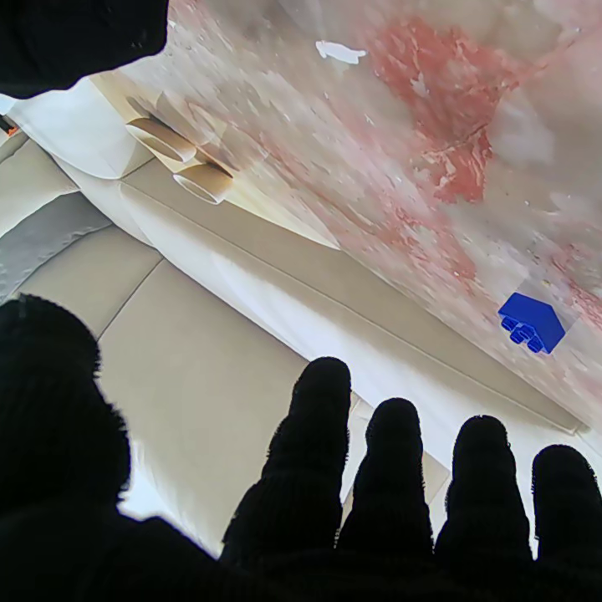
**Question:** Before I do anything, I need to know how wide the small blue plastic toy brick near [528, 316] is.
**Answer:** 0.031 meters

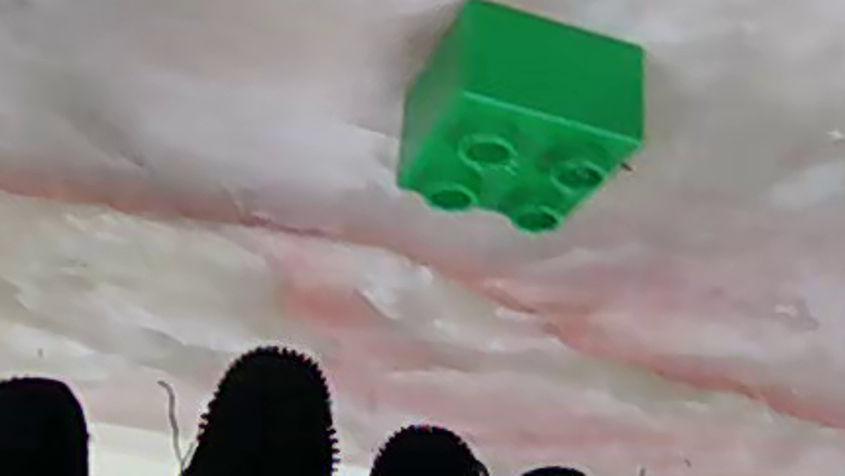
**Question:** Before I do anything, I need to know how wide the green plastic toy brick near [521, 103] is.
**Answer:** 0.040 meters

